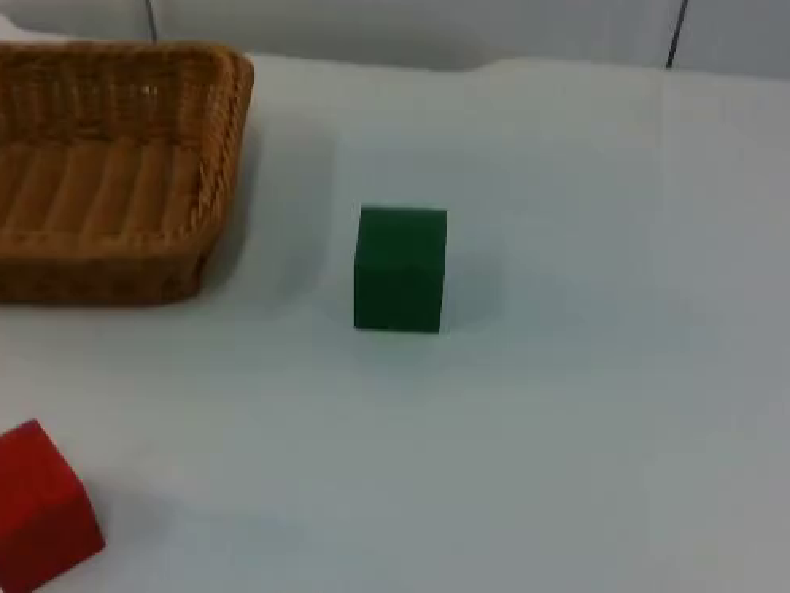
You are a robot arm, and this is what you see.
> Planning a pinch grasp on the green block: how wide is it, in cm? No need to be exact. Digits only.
5
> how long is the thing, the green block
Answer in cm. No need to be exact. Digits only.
7
